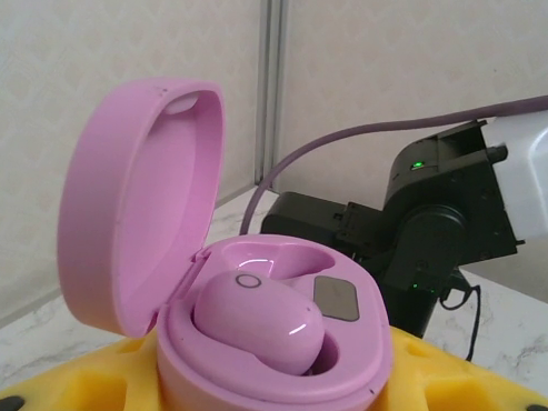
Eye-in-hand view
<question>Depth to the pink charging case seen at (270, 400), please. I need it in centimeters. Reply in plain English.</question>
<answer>The estimated depth of the pink charging case seen at (270, 400) from the camera is 6.0 cm.</answer>
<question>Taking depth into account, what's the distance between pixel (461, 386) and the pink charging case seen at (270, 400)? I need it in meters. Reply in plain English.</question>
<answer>The estimated distance from the pink charging case seen at (270, 400) to pixel (461, 386) is 0.032 m.</answer>
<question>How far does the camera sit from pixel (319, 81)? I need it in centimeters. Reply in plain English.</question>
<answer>The camera sees pixel (319, 81) at a depth of 78.1 cm.</answer>
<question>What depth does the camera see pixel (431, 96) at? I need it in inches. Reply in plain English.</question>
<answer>Measured from the camera, pixel (431, 96) is 26.5 in away.</answer>
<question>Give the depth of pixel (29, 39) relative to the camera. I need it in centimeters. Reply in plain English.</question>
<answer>The estimated depth of pixel (29, 39) from the camera is 45.4 cm.</answer>
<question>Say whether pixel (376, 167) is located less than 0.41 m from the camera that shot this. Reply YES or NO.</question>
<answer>NO</answer>
